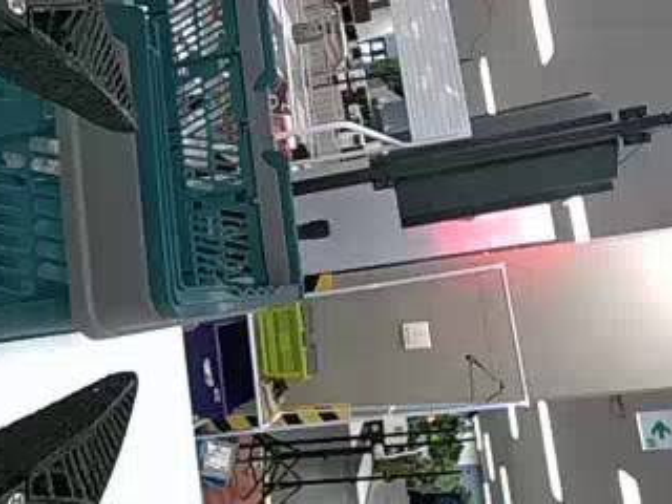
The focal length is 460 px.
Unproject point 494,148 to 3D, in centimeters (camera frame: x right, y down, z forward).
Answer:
(50.0, -32.9, 145.1)

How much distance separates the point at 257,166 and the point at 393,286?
5.798ft

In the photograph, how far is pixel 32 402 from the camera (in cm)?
42.6

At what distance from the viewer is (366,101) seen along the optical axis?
8.87 metres

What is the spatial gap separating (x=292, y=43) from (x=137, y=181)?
144.0 cm

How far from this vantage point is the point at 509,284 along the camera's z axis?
215.0cm

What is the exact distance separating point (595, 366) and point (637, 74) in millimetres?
1920

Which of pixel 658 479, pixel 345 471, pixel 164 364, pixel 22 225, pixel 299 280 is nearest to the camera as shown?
pixel 22 225

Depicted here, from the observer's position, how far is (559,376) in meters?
2.08

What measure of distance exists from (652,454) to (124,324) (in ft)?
13.04

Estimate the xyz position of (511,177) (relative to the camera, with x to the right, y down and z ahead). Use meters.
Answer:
(0.578, -0.247, 1.520)

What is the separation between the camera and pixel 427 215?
5.262ft

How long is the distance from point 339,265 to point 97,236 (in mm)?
2077

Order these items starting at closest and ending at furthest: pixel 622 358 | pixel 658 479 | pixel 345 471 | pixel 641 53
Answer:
pixel 622 358
pixel 641 53
pixel 658 479
pixel 345 471

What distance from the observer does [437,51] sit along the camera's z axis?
5.069 ft

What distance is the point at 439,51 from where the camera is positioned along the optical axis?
154.3cm

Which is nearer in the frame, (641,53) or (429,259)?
(429,259)

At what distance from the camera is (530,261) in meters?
2.14

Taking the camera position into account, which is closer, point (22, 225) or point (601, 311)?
point (22, 225)

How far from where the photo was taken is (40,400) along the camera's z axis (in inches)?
17.24

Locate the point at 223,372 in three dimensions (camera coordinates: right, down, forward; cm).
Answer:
(-48.3, 51.8, 194.3)

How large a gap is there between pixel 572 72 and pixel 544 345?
2.52 m

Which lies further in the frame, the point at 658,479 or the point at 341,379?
the point at 658,479
